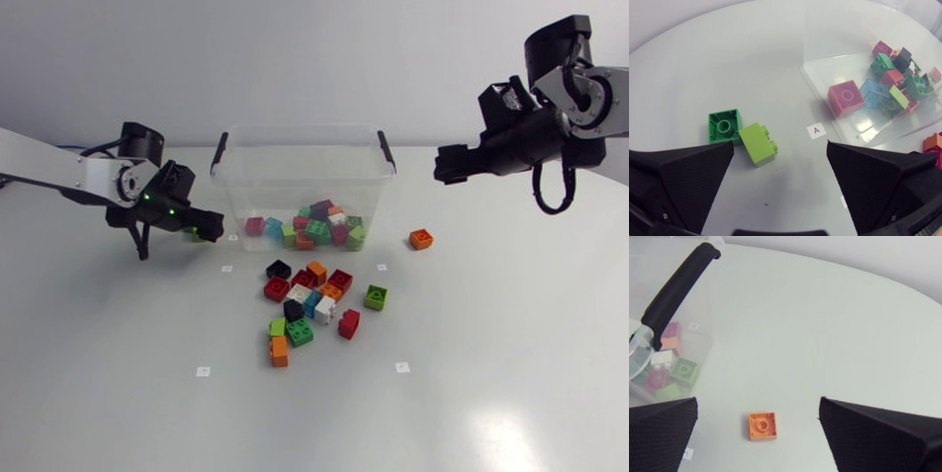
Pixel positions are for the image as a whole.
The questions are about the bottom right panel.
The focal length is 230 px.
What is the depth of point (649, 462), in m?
0.061
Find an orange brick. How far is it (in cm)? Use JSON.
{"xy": [762, 425], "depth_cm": 27.3}
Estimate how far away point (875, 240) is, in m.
0.427
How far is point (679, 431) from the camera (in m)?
0.084
